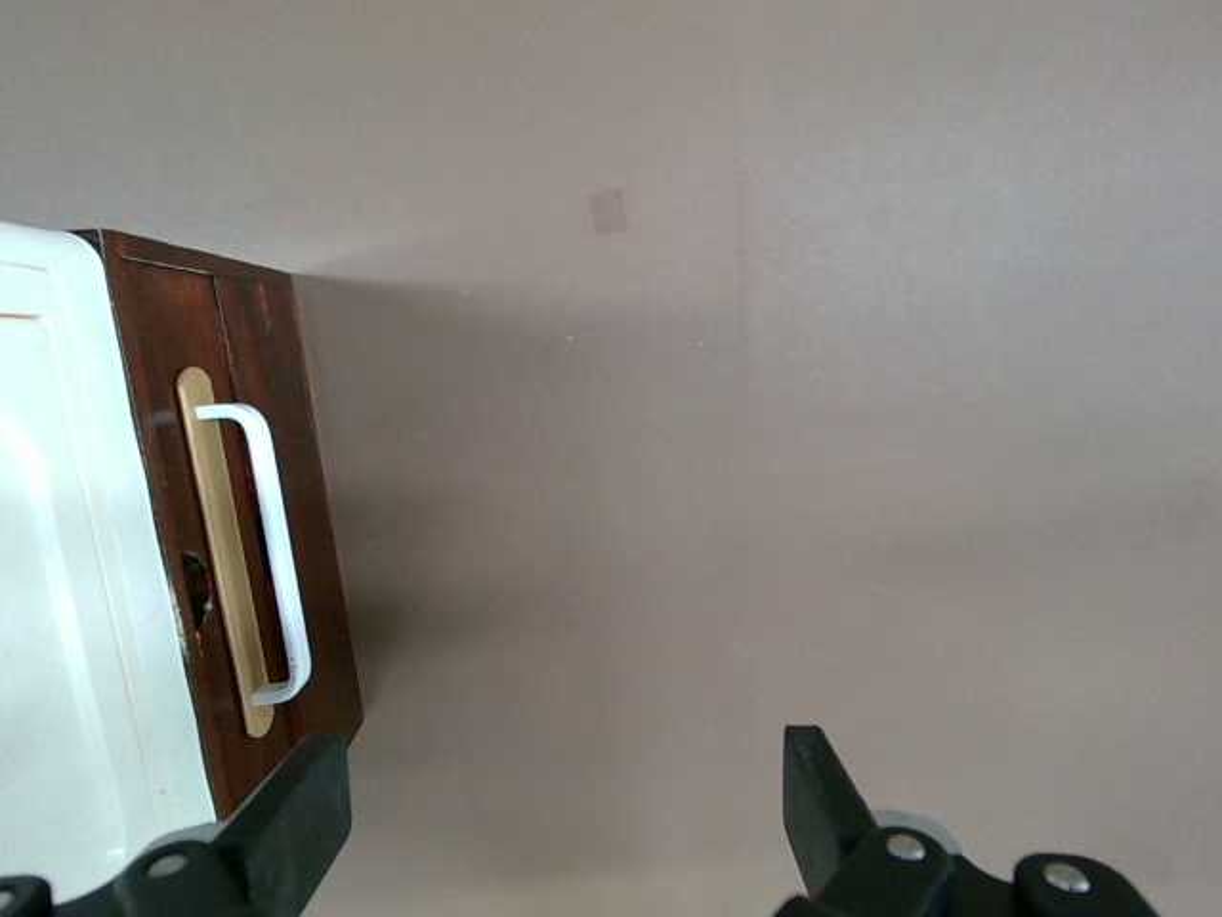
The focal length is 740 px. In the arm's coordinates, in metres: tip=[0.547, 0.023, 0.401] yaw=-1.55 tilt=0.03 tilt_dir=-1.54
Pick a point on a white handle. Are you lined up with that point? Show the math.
White handle: at (243, 415)
Where the gripper would land: (584, 450)
Gap right in the image ≈ -0.178 m
Gap up in the image ≈ 0.044 m
Image right, in the arm's axes = (cos(yaw), sin(yaw)) = (cos(-1.55), sin(-1.55)) = (0.021, -1.000)
Image up, in the arm's axes = (-sin(yaw), cos(yaw)) = (1.000, 0.021)
Move = gap right · image right + gap up · image up = -0.178 · (0.021, -1.000) + 0.044 · (1.000, 0.021) = (0.040, 0.179) m
New position = tip + move = (0.547, 0.023) + (0.040, 0.179) = (0.587, 0.202) m
Distance to move = √(0.040² + 0.179²) = 0.183 m
Lined up (within 0.02 m)? 0.183 ≥ 0.02, so no
